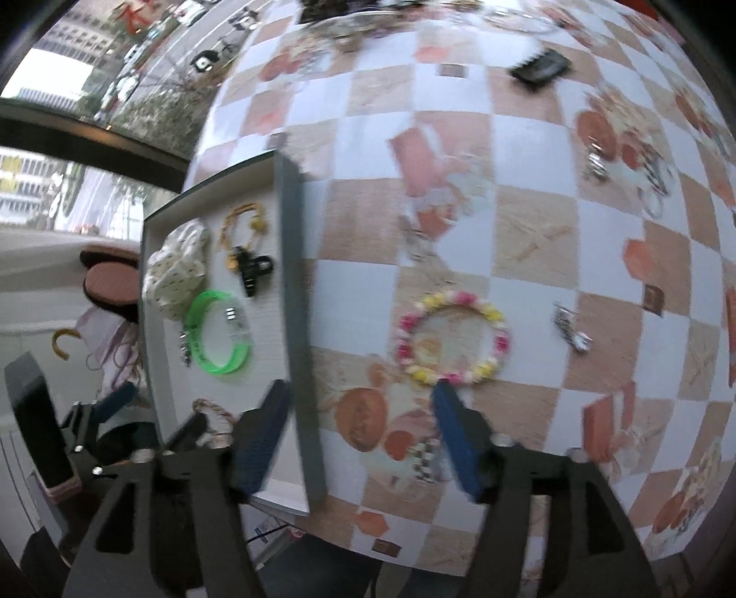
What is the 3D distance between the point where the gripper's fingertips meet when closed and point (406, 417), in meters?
0.077

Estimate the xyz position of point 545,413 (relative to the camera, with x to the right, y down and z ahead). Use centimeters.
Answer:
(12.6, 6.8, 15.4)

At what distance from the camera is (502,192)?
0.539ft

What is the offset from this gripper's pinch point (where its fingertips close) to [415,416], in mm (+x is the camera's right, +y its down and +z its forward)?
(37, 36, 58)

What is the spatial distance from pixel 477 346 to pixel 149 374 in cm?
33.2

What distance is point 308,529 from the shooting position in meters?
0.220

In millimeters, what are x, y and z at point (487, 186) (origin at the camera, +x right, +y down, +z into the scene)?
(88, -89, 168)

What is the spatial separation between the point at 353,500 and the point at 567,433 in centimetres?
17.9

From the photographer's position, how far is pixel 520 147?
0.513ft

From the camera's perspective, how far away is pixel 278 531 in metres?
0.702

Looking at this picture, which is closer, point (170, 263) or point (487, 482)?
point (487, 482)

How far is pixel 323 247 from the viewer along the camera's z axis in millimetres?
211

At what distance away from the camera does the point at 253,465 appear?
0.237 ft

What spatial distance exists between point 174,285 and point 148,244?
0.104 metres

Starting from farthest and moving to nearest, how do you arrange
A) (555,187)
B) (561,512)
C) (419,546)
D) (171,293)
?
(171,293) → (419,546) → (555,187) → (561,512)

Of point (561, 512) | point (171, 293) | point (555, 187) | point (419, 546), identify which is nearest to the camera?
point (561, 512)

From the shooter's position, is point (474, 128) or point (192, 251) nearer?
point (474, 128)

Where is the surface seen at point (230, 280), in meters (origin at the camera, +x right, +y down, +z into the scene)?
(-0.119, -0.030, 0.237)

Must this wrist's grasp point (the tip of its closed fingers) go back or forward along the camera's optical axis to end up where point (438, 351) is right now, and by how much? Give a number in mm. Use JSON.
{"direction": "forward", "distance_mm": 53}

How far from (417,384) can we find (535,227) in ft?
0.445

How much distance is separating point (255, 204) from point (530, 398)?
26.8cm

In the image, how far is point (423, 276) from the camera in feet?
0.608

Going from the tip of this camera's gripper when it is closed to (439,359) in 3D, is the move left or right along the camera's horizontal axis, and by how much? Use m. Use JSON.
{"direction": "right", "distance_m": 0.052}

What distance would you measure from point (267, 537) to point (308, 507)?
800 mm

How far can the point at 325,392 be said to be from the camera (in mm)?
212

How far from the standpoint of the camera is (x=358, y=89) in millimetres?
200

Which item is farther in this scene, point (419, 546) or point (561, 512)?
point (419, 546)
